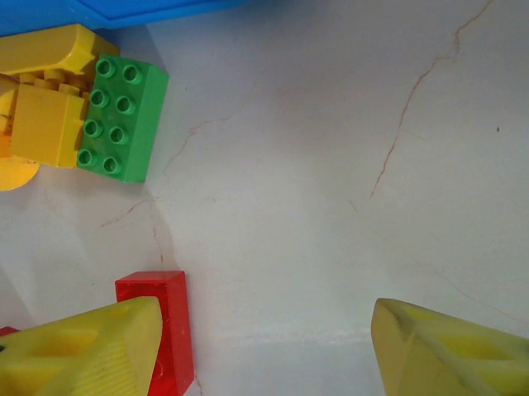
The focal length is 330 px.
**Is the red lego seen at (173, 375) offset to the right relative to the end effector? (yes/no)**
No.

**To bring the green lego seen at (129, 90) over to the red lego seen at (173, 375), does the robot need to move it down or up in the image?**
down

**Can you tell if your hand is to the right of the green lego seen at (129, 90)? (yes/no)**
Yes.

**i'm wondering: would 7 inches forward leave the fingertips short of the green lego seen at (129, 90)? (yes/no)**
No.

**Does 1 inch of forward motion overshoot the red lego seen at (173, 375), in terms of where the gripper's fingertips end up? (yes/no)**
No.

